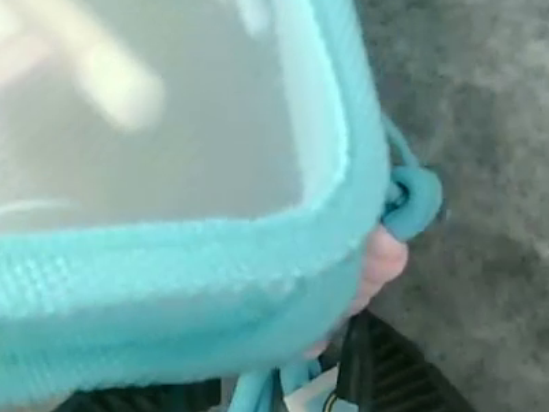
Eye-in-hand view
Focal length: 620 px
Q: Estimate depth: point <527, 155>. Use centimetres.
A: about 13.9cm
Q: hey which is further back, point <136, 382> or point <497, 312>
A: point <497, 312>
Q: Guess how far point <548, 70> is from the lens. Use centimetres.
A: about 14.1cm
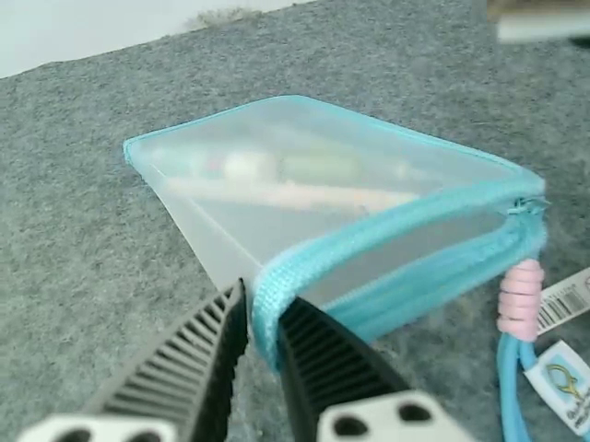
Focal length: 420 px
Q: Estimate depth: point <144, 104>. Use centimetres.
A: about 31.3cm
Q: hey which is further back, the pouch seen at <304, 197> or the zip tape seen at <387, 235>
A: the pouch
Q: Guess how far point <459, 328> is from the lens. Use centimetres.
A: about 18.4cm
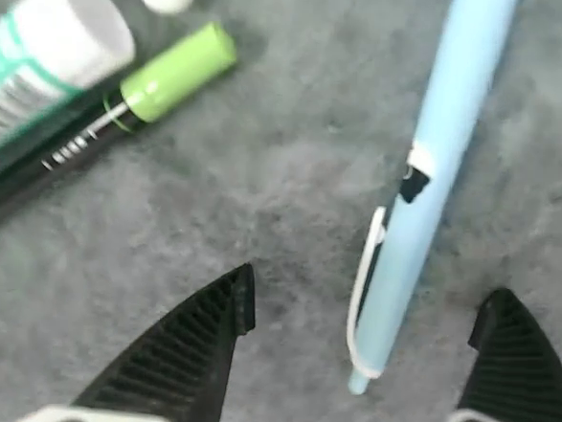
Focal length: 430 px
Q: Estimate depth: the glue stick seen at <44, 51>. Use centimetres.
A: about 8.6cm
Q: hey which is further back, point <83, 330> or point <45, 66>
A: point <83, 330>
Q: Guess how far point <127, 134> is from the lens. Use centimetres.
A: about 10.2cm
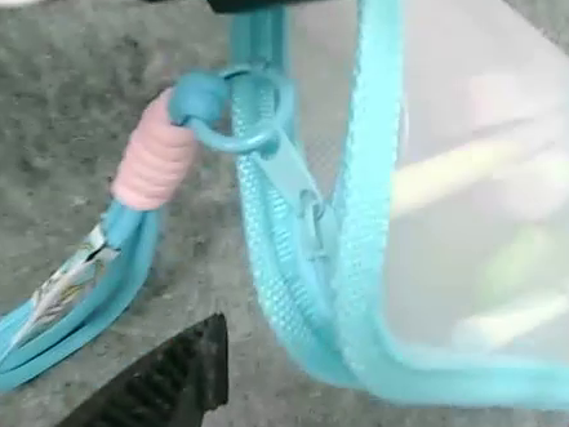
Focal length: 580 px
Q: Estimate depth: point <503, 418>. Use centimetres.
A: about 25.9cm
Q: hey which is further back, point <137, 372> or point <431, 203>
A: point <431, 203>
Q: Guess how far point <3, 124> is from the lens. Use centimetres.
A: about 19.4cm
